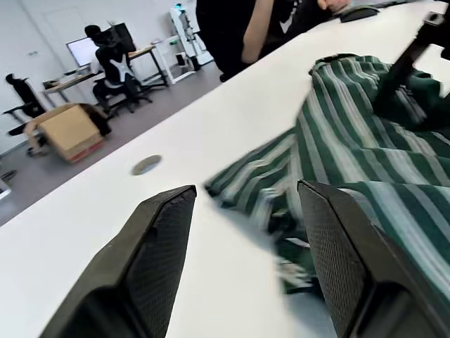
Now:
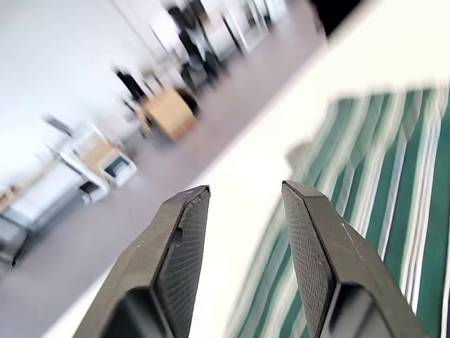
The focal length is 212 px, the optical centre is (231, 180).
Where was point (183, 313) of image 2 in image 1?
on the gripper
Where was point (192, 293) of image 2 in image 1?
on the gripper
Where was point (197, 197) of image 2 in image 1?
on the gripper
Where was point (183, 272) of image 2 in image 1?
on the gripper
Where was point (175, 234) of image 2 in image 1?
on the gripper
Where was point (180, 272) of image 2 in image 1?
on the gripper
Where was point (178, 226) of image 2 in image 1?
on the gripper
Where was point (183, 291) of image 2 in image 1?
on the gripper
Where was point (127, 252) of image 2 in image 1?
on the gripper
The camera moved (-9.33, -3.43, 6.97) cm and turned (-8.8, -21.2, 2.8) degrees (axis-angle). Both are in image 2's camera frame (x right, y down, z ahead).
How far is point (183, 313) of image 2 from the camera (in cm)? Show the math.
Same point in image 1: it moves with the camera, so can't triangulate
Depth by eye ≈ 6.7 cm
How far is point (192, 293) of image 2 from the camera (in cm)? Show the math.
Same point in image 1: it moves with the camera, so can't triangulate
Depth by eye ≈ 7.2 cm
